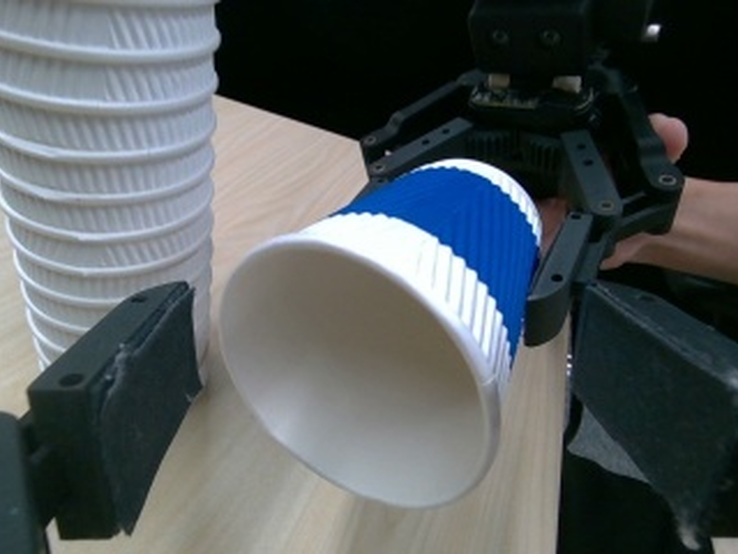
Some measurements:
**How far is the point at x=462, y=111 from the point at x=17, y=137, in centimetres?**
17.1cm

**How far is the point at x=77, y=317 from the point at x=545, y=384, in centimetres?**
26.0cm

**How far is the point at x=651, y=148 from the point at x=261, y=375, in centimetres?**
14.6cm

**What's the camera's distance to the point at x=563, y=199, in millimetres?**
195mm

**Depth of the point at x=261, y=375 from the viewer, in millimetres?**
134mm

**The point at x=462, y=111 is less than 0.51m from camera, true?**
Yes

